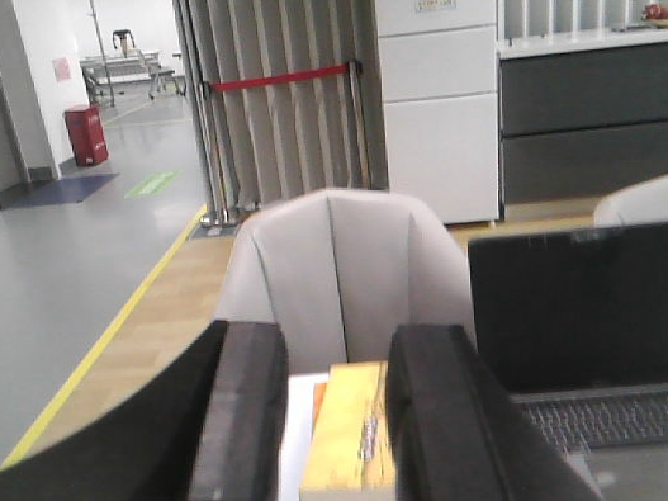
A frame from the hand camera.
If you measured straight from the grey armchair at 344,272 to the laptop at 602,315 with a ruler, what would you get? Spell it out. fifty centimetres
Tell me the distance from the viewpoint to the grey armchair at 344,272. Spell it out. one hundred fifteen centimetres
Could you tell me how far apart pixel 164,443 and pixel 505,85 really are? Spell it out. three hundred thirty-nine centimetres
From the camera, how far is the laptop at 602,315? Spell it out. seventy-six centimetres
Would you say pixel 397,387 or pixel 494,6 is farther from the camera? pixel 494,6
For this photo, is pixel 505,85 or pixel 96,396 closer to the camera? pixel 96,396
